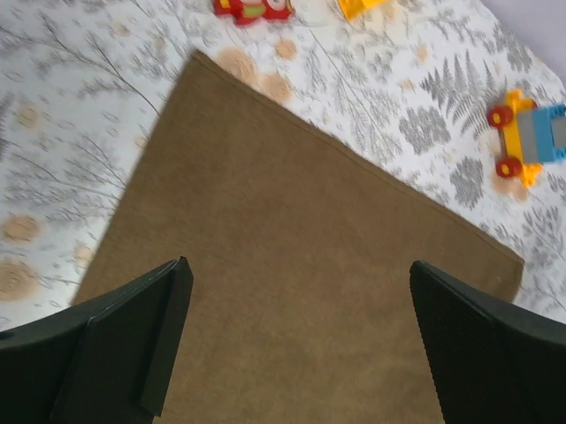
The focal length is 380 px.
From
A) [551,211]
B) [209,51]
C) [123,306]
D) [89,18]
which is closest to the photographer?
[123,306]

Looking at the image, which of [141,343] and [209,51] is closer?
[141,343]

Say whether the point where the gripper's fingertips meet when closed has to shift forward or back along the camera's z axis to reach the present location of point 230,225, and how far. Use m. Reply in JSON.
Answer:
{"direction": "forward", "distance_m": 0.193}

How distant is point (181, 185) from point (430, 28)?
0.327m

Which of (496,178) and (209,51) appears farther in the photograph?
(496,178)

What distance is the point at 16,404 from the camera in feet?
0.205

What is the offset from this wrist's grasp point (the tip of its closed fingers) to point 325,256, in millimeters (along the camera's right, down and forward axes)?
(37, 24, 229)

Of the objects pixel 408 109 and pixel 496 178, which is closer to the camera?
pixel 408 109

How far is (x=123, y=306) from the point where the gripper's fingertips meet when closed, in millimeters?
70

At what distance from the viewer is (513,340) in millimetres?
72

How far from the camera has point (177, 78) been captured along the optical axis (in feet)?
1.056

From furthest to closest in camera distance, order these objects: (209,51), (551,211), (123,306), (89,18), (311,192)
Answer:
(551,211) → (311,192) → (209,51) → (89,18) → (123,306)

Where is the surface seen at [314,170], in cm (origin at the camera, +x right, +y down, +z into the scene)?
(3.1, -4.1, 37.1)

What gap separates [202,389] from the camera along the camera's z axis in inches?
13.21

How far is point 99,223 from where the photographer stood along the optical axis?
303mm

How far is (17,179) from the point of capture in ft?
0.928

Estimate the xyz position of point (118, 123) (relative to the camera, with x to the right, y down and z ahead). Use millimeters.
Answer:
(-130, -70, 306)

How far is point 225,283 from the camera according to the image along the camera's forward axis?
0.341m

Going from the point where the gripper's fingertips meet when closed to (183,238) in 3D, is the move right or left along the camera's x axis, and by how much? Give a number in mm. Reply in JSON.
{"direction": "left", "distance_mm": 90}

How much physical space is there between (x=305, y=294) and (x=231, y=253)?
0.086 metres

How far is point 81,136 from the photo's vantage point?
0.977 feet

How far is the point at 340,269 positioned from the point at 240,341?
12.0 cm

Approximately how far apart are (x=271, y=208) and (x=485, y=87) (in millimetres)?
317

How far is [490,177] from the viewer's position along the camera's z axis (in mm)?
463

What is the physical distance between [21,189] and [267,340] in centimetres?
23.4

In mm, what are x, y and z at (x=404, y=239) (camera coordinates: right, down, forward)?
(135, 31, 414)

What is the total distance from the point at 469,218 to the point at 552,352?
432 mm
